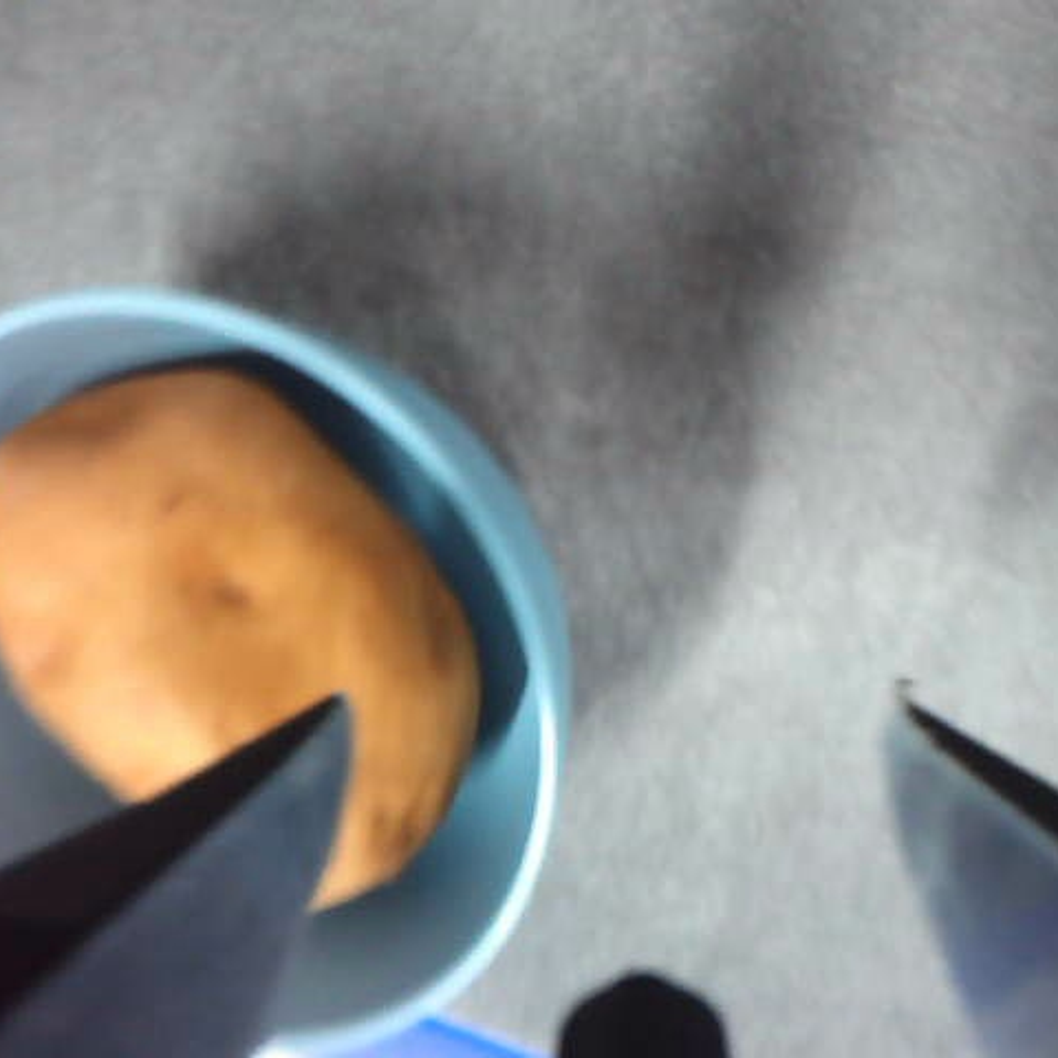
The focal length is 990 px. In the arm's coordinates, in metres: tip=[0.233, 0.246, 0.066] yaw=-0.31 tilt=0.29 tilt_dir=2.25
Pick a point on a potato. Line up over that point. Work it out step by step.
Potato: at (195, 574)
Where the gripper would land: (699, 601)
Error right in the image ≈ -0.065 m
Error up in the image ≈ 0.015 m
Image right, in the arm's axes = (cos(yaw), sin(yaw)) = (cos(-0.31), sin(-0.31)) = (0.952, -0.305)
Image up, in the arm's axes = (-sin(yaw), cos(yaw)) = (0.305, 0.952)
Move = error right × image right + error up × image up = -0.065 × (0.952, -0.305) + 0.015 × (0.305, 0.952) = (-0.057, 0.034) m
Target = tip + move = (0.233, 0.246) + (-0.057, 0.034) = (0.176, 0.280) m
Distance to move = √((-0.057)² + 0.034²) = 0.066 m
Lined up before moving (within 0.02 m)? 0.066 ≥ 0.02, so no
